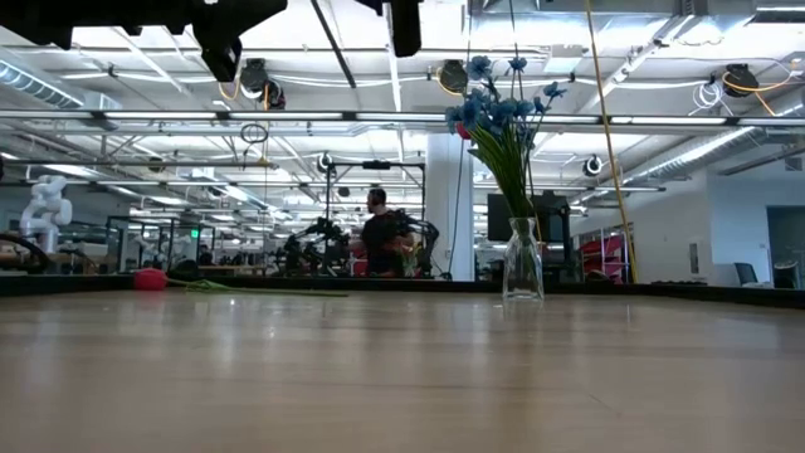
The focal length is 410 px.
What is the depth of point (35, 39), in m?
0.40
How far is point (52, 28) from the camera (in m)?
0.36
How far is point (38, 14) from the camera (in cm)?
35.3
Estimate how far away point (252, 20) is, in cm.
37.9
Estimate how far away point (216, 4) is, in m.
0.39
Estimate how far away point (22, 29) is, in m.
0.39
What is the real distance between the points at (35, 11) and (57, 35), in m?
0.02
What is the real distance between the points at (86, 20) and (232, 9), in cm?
12.8
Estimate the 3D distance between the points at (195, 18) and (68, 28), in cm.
11.8
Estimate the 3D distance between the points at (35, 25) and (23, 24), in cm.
5.0
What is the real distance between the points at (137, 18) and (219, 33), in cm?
6.8
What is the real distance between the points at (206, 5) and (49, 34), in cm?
13.5
